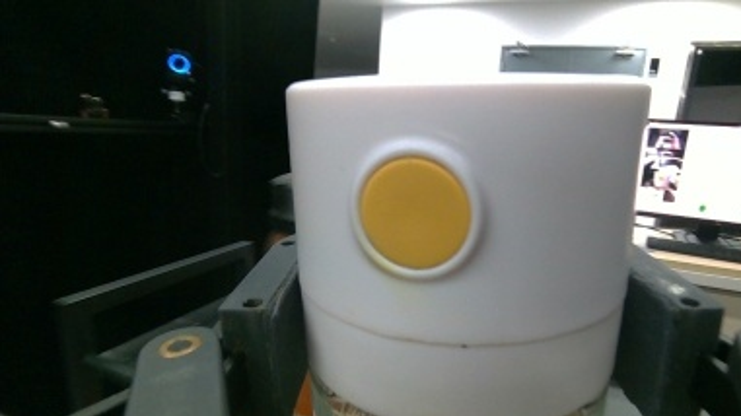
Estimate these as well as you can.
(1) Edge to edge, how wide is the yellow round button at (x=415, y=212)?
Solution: The yellow round button at (x=415, y=212): about 1.6 centimetres.
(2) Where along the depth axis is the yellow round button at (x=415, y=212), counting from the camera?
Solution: Around 5.9 centimetres.
